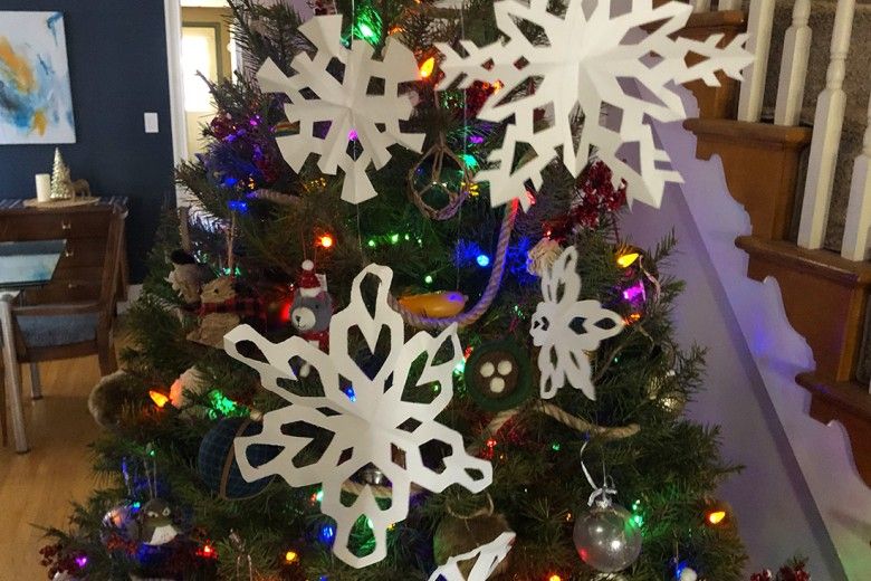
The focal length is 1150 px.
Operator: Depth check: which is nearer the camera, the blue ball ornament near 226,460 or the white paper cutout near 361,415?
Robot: The white paper cutout, it seems.
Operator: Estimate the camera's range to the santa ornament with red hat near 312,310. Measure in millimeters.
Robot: Close to 927 mm.
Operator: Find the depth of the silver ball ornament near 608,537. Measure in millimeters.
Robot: The camera is 964 mm from the silver ball ornament near 608,537.
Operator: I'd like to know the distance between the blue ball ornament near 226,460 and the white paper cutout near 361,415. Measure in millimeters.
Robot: ~212 mm
